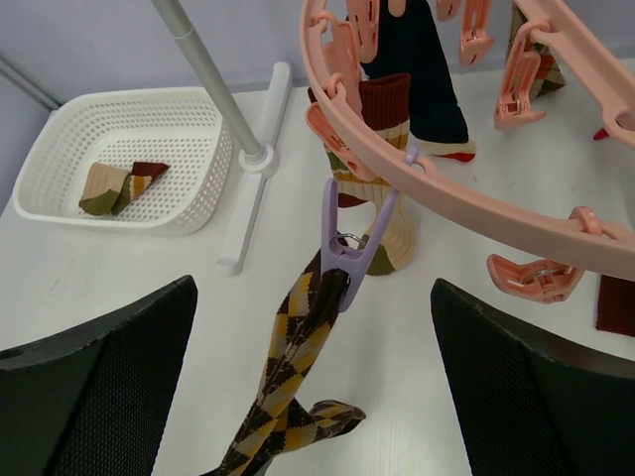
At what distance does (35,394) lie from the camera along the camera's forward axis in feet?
0.215

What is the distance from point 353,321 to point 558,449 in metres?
0.412

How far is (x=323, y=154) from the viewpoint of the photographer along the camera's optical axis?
23.11 inches

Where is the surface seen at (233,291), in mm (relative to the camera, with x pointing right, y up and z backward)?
(-118, -74, -537)

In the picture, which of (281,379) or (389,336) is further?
(389,336)

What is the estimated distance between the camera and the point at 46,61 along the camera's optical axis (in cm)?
73.6

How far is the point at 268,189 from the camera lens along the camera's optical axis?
58.8cm

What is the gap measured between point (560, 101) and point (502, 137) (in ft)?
0.304

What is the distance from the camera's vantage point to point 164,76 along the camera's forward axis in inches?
28.63

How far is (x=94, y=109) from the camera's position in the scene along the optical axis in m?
0.682

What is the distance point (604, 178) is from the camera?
466 millimetres

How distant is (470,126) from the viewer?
21.35 inches

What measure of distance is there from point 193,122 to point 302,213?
0.266 metres

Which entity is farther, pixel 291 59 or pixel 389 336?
pixel 291 59

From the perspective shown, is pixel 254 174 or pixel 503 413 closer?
pixel 503 413

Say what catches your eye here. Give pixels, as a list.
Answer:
- purple clip (347, 253)
- navy sock (417, 69)

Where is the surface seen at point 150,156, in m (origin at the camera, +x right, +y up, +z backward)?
(-0.297, 0.144, -0.679)

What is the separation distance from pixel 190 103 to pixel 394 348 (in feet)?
1.575
